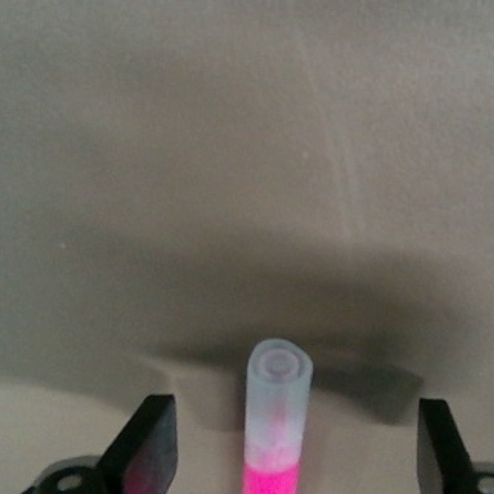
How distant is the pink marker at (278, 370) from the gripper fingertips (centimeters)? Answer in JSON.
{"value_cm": 3.6}
